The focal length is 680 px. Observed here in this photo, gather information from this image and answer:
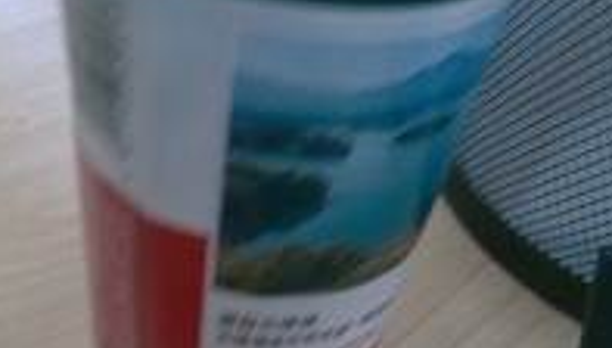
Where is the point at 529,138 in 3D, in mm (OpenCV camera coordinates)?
(66, -10, 218)

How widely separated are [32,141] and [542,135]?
0.174 meters

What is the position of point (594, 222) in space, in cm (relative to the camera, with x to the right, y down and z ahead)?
(8.2, 1.5, 21.1)

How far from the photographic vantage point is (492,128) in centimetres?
22.7

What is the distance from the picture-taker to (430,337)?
0.696 ft

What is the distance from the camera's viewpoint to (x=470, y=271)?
237 mm

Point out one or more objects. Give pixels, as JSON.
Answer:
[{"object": "water bottle", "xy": [268, 156]}]

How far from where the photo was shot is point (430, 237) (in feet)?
0.809

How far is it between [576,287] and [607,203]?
29mm

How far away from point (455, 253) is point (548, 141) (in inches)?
1.99

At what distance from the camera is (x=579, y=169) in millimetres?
210

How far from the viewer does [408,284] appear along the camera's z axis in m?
0.227

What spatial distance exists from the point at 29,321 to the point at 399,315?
4.49 inches

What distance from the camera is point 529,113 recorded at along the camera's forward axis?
21.5 cm

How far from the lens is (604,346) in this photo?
98 millimetres
